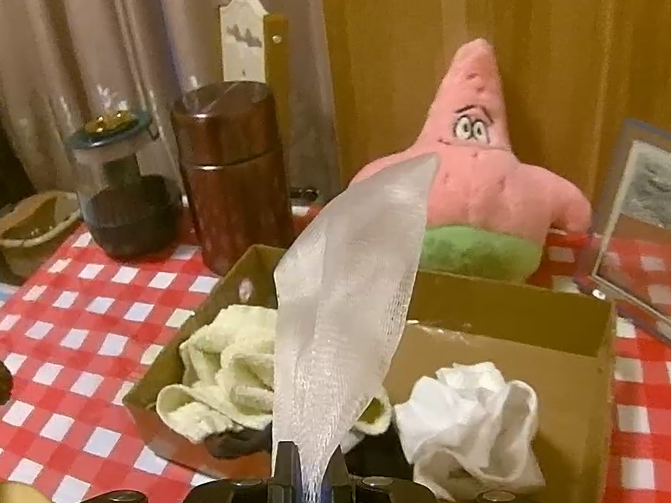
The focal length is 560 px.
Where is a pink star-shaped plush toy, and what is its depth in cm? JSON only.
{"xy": [495, 205], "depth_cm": 46.0}
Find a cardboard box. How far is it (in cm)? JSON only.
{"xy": [550, 340], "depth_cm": 45.5}
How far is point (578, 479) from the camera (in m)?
0.36
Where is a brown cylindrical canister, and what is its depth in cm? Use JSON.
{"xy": [227, 132], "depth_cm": 51.1}
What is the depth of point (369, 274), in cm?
14.8
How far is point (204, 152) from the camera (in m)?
0.53
